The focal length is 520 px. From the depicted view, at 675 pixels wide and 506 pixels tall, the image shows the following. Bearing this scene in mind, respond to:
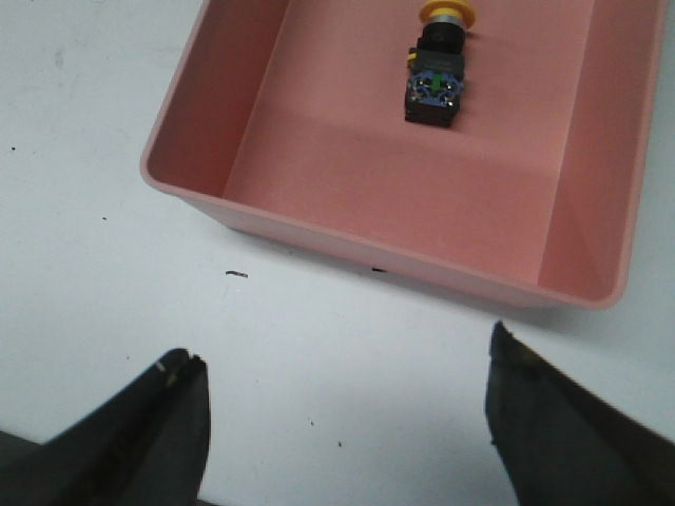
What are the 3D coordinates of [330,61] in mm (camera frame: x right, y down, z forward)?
(-3, -132, 383)

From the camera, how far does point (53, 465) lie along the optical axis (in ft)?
0.231

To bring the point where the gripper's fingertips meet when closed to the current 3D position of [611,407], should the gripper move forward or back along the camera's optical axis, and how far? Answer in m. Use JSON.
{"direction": "back", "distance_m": 0.033}

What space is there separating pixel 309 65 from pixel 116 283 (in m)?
0.206

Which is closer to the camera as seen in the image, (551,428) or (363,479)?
(551,428)

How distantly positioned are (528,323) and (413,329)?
0.073 metres

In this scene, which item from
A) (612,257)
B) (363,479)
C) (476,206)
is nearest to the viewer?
(612,257)

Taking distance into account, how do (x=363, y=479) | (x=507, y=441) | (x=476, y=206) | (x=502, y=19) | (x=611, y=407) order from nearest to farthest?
(x=611, y=407)
(x=507, y=441)
(x=363, y=479)
(x=476, y=206)
(x=502, y=19)

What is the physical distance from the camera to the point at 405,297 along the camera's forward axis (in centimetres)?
34.3

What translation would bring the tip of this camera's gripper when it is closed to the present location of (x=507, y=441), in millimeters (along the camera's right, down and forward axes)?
(31, 8, -13)

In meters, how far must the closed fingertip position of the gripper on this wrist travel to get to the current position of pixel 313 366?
0.225

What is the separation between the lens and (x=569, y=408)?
8.2 centimetres

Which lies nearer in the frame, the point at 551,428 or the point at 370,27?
the point at 551,428

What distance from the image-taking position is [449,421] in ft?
1.064

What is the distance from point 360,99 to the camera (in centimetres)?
37.4

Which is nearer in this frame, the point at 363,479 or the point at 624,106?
the point at 624,106

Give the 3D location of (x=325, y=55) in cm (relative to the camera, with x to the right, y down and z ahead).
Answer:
(-0.7, -13.7, 38.4)

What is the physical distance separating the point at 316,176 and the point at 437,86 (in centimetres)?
9.9

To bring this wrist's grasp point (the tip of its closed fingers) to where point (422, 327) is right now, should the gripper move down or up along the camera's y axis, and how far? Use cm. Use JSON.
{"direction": "down", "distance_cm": 2.4}

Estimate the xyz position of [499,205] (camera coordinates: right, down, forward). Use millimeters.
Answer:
(112, -24, 353)

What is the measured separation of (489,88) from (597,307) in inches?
7.76

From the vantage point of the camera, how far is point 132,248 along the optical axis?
0.360 metres

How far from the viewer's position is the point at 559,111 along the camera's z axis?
368 millimetres

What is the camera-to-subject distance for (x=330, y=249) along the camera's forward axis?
313mm

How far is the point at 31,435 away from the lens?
0.335 m

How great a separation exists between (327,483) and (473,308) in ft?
0.466

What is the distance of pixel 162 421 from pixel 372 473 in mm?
259
